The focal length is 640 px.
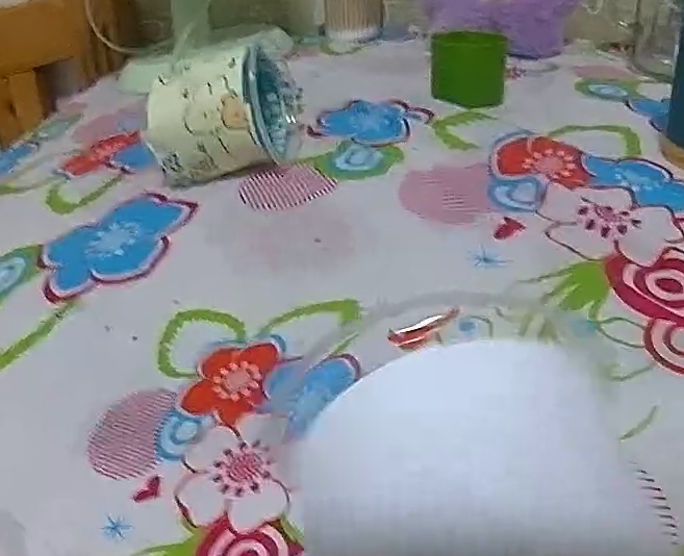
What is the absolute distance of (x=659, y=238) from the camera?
0.256 metres

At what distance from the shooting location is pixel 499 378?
10.7 centimetres

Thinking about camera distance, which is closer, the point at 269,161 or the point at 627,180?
the point at 627,180

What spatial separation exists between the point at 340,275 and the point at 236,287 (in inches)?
1.66

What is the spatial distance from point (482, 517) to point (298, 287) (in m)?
0.167

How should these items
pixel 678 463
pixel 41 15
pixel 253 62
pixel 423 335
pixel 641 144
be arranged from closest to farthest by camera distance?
1. pixel 678 463
2. pixel 423 335
3. pixel 253 62
4. pixel 641 144
5. pixel 41 15

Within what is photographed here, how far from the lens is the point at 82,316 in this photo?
0.258 meters

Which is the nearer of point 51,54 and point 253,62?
point 253,62

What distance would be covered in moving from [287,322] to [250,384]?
3.3 cm

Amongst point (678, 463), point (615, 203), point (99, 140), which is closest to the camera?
point (678, 463)

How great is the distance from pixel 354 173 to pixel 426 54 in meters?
0.259

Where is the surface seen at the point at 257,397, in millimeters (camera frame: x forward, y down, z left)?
(202, 37, 28)

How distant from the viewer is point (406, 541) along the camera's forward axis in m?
0.095

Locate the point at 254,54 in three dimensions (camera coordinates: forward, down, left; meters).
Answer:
(0.325, -0.118, 0.051)

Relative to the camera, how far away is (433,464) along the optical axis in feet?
0.329

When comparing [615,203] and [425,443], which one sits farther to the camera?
[615,203]

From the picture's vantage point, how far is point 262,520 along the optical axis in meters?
0.162

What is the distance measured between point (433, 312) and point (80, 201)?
0.792 feet

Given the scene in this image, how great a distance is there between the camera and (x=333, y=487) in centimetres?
11.0

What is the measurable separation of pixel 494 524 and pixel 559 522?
1.0cm

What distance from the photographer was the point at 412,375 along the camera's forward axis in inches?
4.40

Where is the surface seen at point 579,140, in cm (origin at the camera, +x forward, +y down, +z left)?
(35.5, -8.6, -13.5)

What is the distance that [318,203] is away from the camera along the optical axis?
1.016 feet
